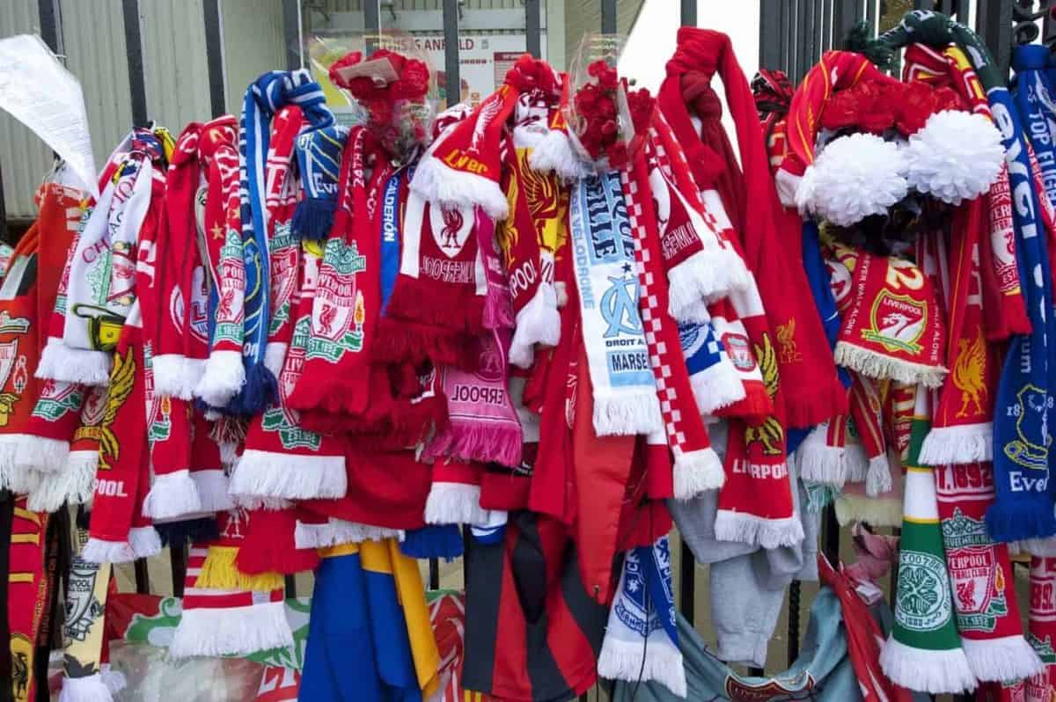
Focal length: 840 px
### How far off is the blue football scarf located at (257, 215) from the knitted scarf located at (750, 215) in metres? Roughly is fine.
0.8

